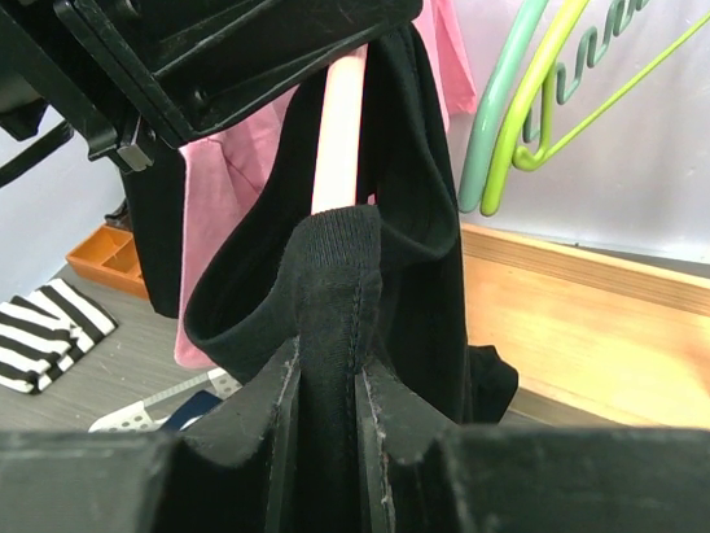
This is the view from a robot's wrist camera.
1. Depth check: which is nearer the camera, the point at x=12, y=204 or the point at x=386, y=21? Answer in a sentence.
Between the point at x=12, y=204 and the point at x=386, y=21, the one more in the foreground is the point at x=386, y=21.
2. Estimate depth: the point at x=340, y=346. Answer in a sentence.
In camera coordinates, the point at x=340, y=346 has a depth of 11.6 cm.
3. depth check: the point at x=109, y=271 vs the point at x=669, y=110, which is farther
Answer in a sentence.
Of the point at x=109, y=271 and the point at x=669, y=110, the one sitting further away is the point at x=109, y=271.
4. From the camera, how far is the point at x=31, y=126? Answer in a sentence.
The distance between the lens and the point at x=31, y=126 is 16.7 cm.
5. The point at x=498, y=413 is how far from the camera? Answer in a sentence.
The depth at the point at x=498, y=413 is 56.4 cm.
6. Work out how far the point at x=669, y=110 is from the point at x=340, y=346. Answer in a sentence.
The point at x=340, y=346 lies at a distance from the point at x=669, y=110 of about 66.5 cm.
